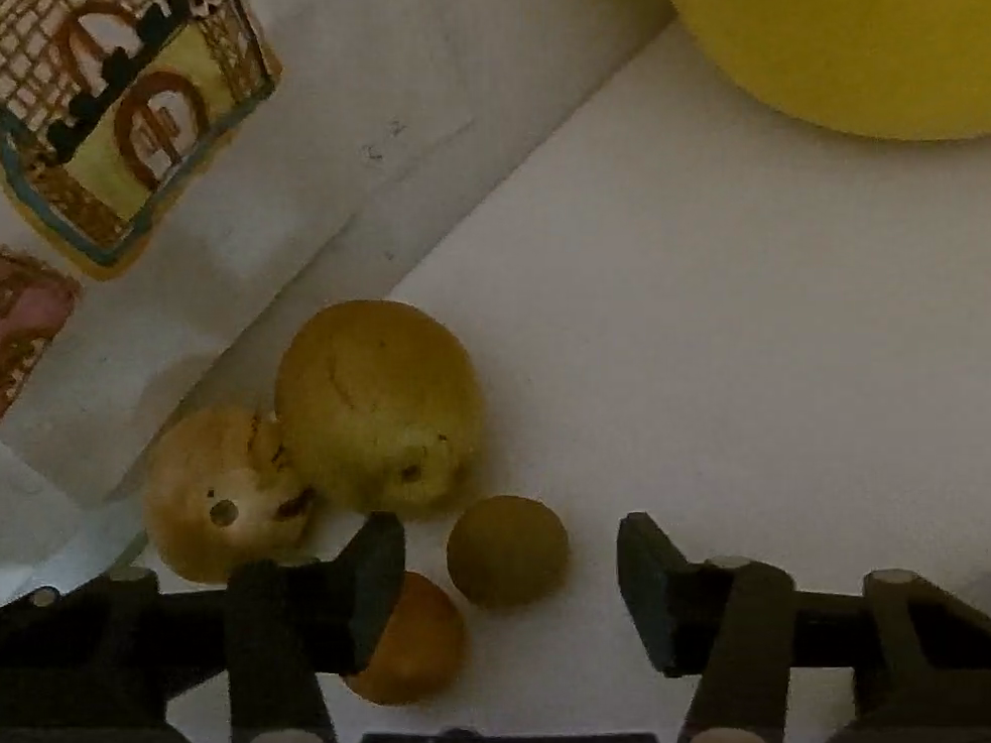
camera-to-tan fruit located at (223, 505) distance (millimeters): 187
the small olive-brown fruit located at (506, 551) width across (millimeters): 29
measured distance the small olive-brown fruit located at (506, 551) to the large yellow-green fruit located at (378, 404) (millimeters): 45
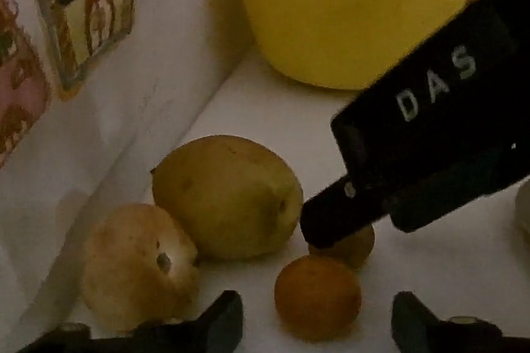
camera-to-small orange fruit distance (millimeters): 157
the small orange fruit width across (millimeters): 32
